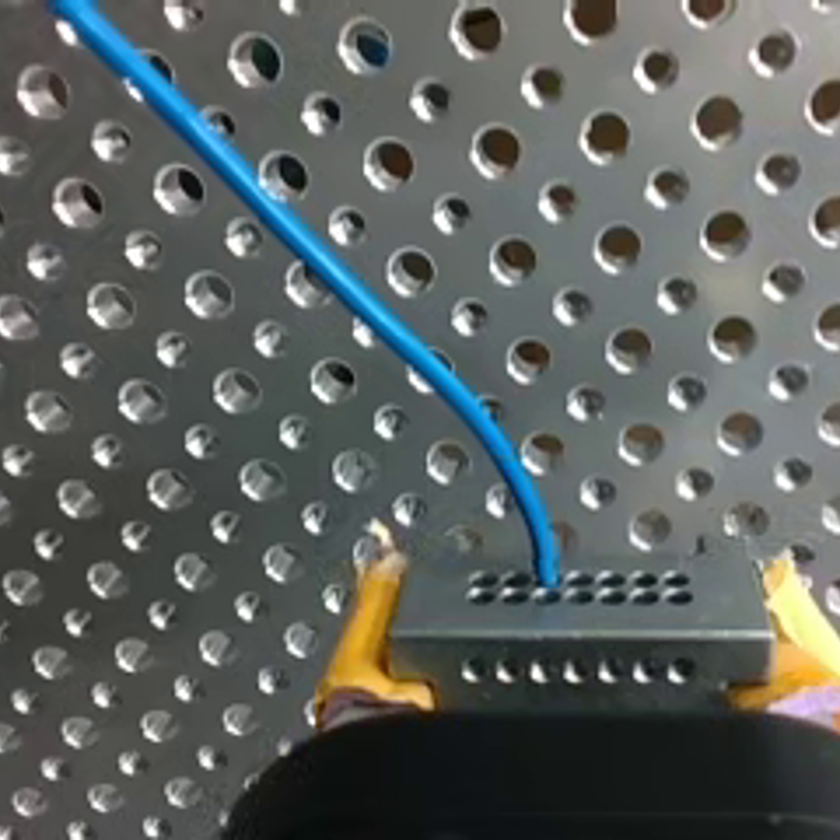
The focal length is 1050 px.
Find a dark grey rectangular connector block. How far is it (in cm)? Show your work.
Pixel: (649, 635)
Edges: (392, 641), (766, 624)
Size in the image = √((766 - 392)² + (641 - 624)²) = 374 px
True size ≈ 4.0 cm
Distance = focal length · true size / size in the image = 1050 · 4.0 / 374 = 11.2 cm
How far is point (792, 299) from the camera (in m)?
0.201
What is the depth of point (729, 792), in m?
0.080
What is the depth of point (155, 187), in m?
0.198
